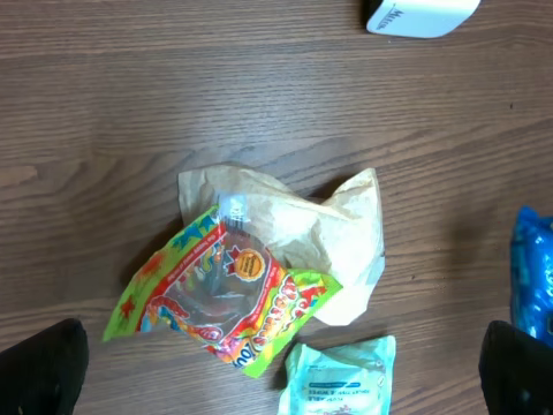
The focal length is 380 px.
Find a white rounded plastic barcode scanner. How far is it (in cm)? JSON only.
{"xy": [403, 17], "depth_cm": 33.5}
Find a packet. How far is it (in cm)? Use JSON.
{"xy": [213, 288], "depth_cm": 29.0}
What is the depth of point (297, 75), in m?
0.35
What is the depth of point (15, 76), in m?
0.31
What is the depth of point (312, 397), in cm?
35.1
